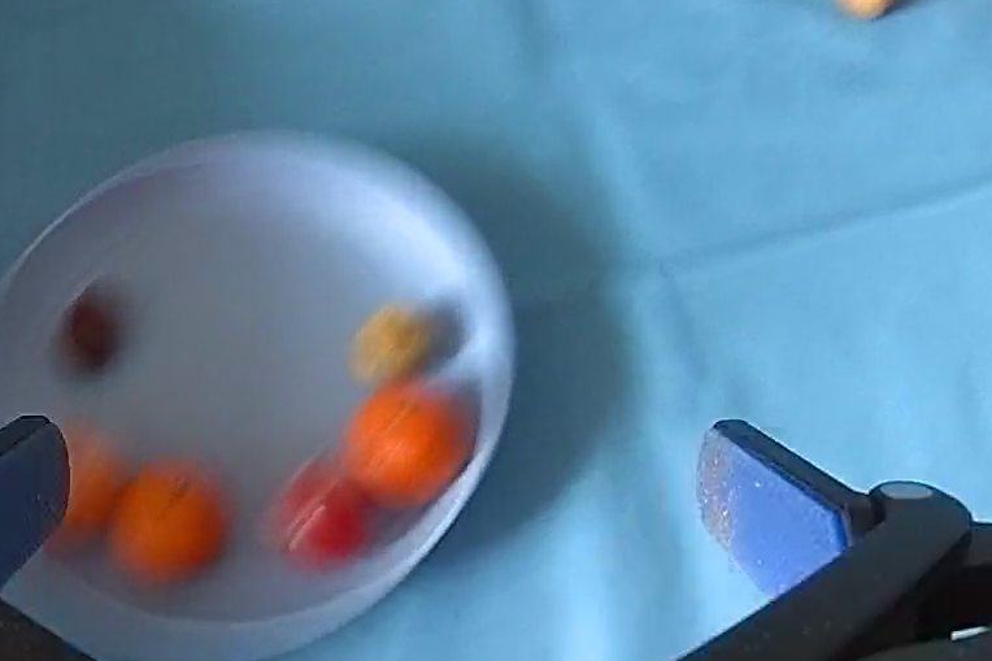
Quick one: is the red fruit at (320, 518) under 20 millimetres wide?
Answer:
no
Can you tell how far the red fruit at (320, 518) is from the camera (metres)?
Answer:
It's roughly 0.291 metres from the lens.
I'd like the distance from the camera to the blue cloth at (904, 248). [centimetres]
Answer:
Estimated at 34.6 centimetres.
